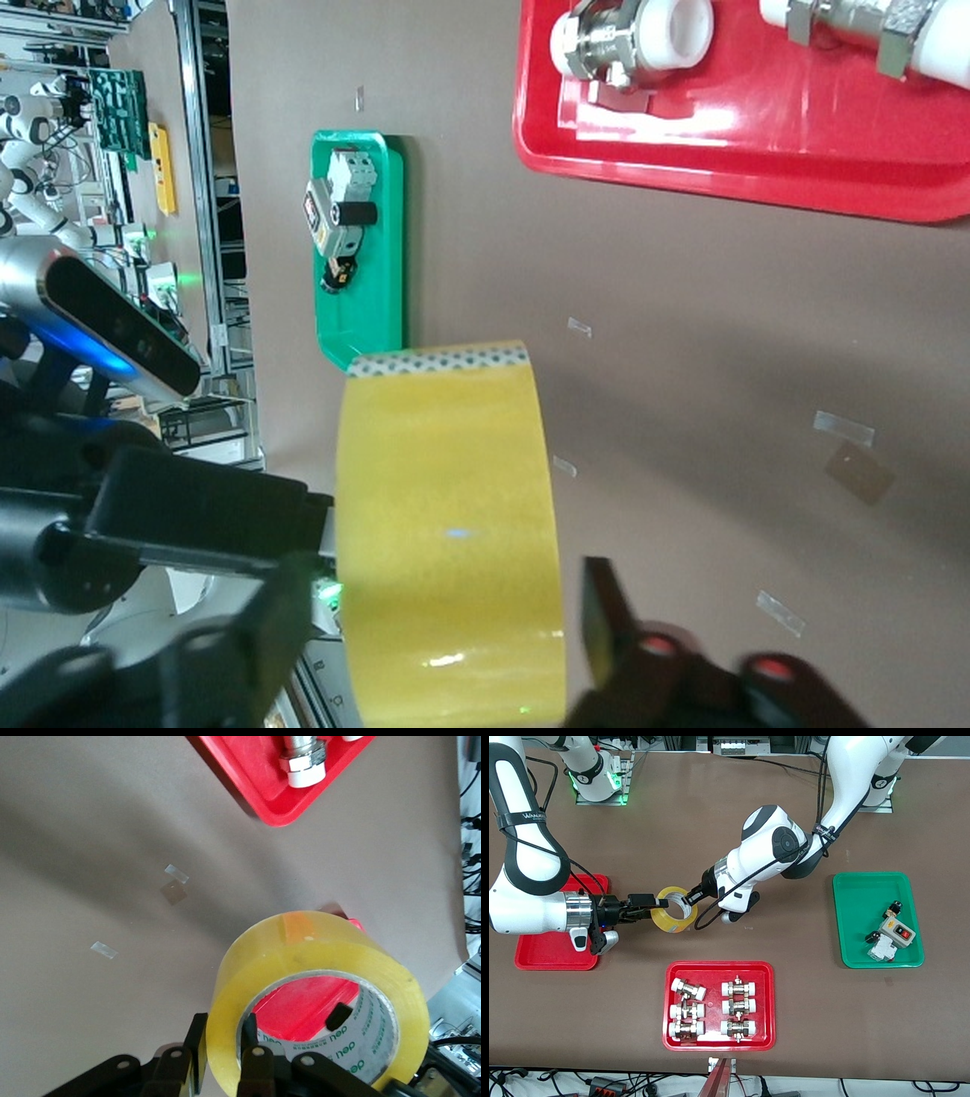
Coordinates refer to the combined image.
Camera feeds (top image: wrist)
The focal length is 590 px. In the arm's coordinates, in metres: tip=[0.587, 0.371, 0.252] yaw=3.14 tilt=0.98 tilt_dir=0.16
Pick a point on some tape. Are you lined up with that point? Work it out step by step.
Tape: at (445, 518)
Where the gripper would land, going straight down: (870, 406)
Offset right in the image ≈ 0.012 m (as if seen from straight overhead; perspective puts the point's pixel left of the landing spot)
Offset up in the image ≈ 0.027 m (as if seen from straight overhead; perspective puts the point's pixel below the landing spot)
Image right, in the arm's axes = (cos(yaw), sin(yaw)) = (cos(3.14), sin(3.14)) = (-1.000, 0.002)
Image up, in the arm's axes = (-sin(yaw), cos(yaw)) = (-0.002, -1.000)
Move = offset right · image right + offset up · image up = 0.012 · (-1.000, 0.002) + 0.027 · (-0.002, -1.000) = (-0.012, -0.027) m
Goal = tip + move = (0.587, 0.371) + (-0.012, -0.027) = (0.575, 0.344) m
Length of the move = √((-0.012)² + (-0.027)²) = 0.030 m
Lined up (within 0.02 m)? 0.030 ≥ 0.02, so no
